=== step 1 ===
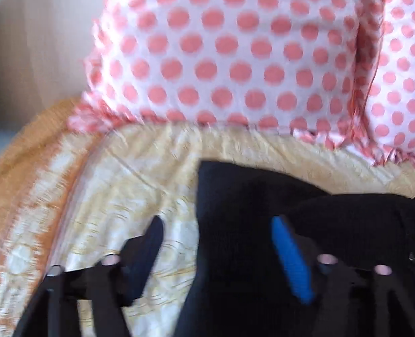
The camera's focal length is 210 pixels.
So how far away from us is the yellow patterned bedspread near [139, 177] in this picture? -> 21.6 cm
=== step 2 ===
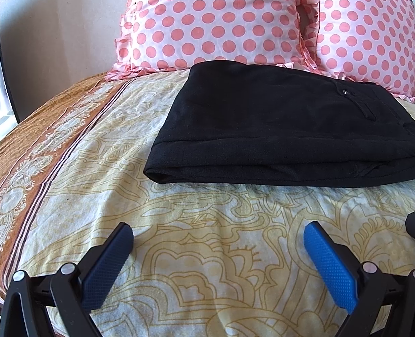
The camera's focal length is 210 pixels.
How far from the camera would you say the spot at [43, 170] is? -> 16.9 cm
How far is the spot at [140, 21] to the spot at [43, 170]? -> 39.4 cm
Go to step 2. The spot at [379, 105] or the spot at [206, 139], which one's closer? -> the spot at [206, 139]
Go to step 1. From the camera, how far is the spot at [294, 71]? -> 23.2 cm
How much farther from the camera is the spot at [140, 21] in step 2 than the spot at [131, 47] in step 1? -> 14.1 cm
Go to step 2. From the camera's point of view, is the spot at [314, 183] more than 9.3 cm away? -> yes
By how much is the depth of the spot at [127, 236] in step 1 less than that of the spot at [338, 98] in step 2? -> 3.4 cm
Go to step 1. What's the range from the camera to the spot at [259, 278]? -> 12.2 cm
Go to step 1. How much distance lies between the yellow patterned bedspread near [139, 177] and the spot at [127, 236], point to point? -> 7.1 cm
